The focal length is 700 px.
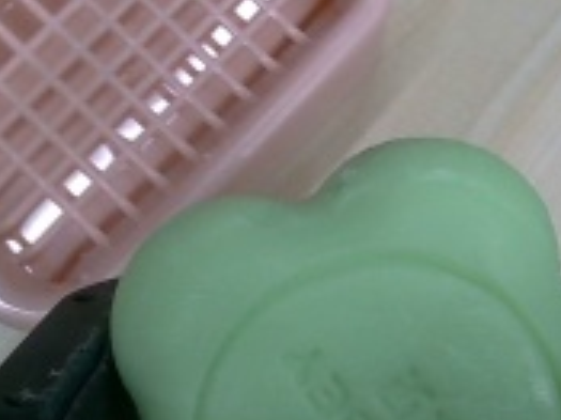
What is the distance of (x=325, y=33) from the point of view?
161 millimetres

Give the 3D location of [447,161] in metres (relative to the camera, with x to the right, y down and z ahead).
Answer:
(0.018, -0.005, 0.076)

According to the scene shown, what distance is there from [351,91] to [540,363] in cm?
12.1

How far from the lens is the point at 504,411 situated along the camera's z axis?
6.8 centimetres

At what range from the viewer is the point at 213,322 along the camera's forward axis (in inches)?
2.86

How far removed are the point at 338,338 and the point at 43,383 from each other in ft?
0.098

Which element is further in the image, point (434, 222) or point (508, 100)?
point (508, 100)

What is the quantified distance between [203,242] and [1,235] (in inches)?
4.51

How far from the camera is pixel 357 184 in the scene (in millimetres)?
77

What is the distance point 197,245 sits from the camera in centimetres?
7.5

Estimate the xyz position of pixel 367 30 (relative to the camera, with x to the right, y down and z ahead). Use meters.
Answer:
(0.019, -0.039, 0.158)

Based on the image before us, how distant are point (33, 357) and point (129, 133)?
109 millimetres

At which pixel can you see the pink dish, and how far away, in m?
[94, 88], 0.178 m

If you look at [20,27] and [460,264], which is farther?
[20,27]

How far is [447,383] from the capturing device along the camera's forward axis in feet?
0.226

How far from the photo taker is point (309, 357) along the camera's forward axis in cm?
7.0

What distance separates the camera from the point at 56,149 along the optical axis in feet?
0.580

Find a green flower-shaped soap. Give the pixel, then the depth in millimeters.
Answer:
(386,408), 69 millimeters
